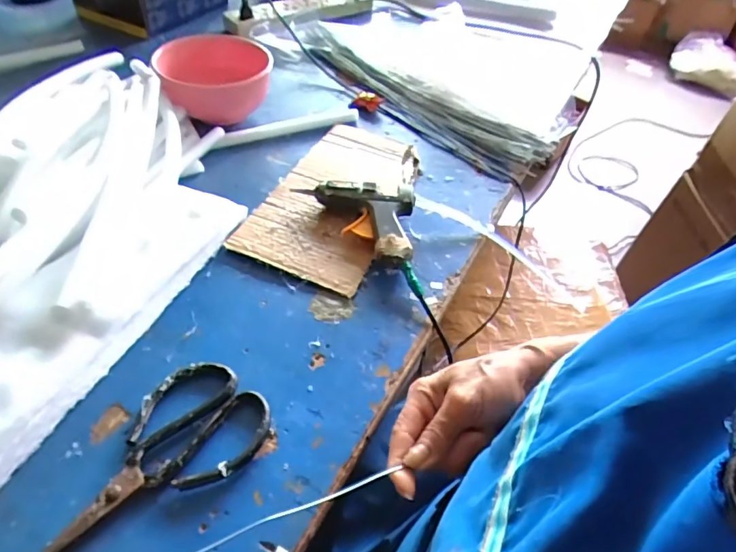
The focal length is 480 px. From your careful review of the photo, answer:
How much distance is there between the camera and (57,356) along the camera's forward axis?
1.200ft

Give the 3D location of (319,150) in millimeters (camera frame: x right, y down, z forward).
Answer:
(-63, -163, 620)

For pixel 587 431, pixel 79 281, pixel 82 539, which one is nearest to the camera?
pixel 587 431

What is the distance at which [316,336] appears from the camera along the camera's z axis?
0.436 m

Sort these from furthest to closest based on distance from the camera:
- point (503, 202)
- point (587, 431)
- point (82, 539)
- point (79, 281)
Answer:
point (503, 202) → point (79, 281) → point (82, 539) → point (587, 431)

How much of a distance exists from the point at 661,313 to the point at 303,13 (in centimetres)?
90.1

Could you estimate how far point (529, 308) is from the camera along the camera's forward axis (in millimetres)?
750

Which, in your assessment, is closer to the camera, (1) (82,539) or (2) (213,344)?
(1) (82,539)

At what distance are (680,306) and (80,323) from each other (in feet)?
1.366

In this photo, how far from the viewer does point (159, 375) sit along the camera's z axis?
0.401m

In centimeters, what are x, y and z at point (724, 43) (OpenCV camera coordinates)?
(145.2, -94.8, 194.6)

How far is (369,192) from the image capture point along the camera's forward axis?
20.84 inches

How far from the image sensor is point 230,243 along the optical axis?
502mm

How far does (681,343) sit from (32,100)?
0.677 meters

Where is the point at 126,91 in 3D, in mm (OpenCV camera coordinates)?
(-291, -223, 577)

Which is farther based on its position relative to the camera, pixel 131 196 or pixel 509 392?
pixel 131 196

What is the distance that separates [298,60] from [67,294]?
0.585m

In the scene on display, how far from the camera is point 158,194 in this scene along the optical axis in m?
0.489

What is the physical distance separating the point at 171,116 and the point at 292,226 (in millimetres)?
201

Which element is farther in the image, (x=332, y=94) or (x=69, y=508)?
(x=332, y=94)

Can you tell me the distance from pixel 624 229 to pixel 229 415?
5.197 feet

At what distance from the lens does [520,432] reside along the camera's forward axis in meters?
0.248

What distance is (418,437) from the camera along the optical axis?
0.327 meters
